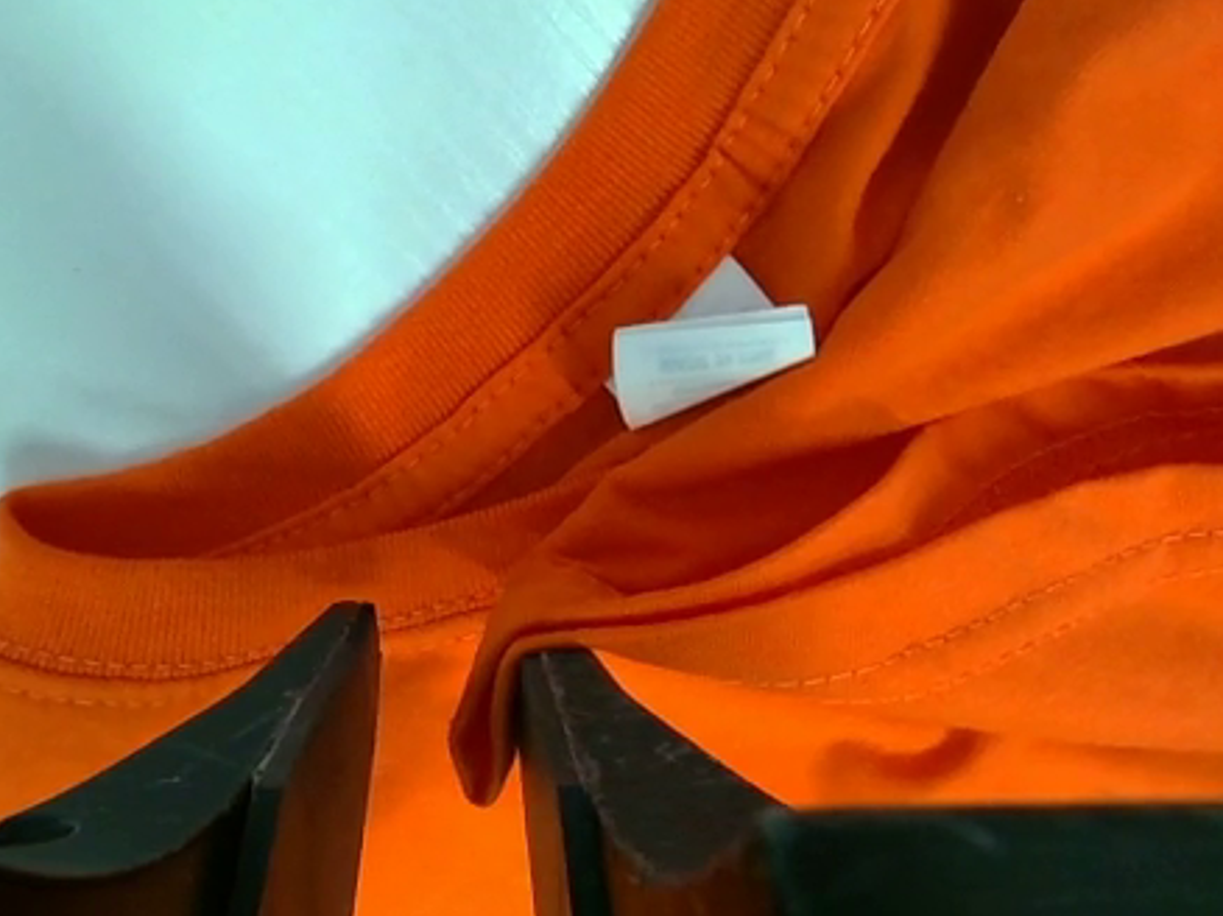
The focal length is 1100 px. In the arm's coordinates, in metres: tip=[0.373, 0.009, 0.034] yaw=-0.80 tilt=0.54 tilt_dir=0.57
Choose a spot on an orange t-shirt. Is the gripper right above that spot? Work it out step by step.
Orange t-shirt: pixel (1012, 93)
Where the gripper would land: (434, 598)
Error right in the image ~ 0.068 m
Error up in the image ~ 0.068 m
Image right, in the arm's axes = (cos(yaw), sin(yaw)) = (cos(-0.80), sin(-0.80)) = (0.697, -0.717)
Image up, in the arm's axes = (-sin(yaw), cos(yaw)) = (0.717, 0.697)
Move = error right * image right + error up * image up = 0.068 * (0.697, -0.717) + 0.068 * (0.717, 0.697) = (0.096, -0.001) m
Goal = tip + move = (0.373, 0.009) + (0.096, -0.001) = (0.469, 0.008) m
Distance to move = sqrt(0.096**2 + (-0.001)**2) = 0.096 m
Lined up (within 0.02 m)? 0.096 >= 0.02, so no
